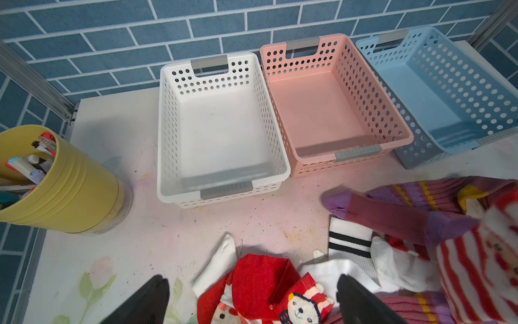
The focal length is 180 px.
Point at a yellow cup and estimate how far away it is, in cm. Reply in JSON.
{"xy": [79, 200], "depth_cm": 25.4}
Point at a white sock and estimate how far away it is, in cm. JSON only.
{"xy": [222, 263], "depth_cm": 30.0}
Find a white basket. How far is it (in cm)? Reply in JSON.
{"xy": [224, 159], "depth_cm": 38.6}
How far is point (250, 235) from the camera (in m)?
0.33
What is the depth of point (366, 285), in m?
0.27
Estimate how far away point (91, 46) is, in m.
0.40
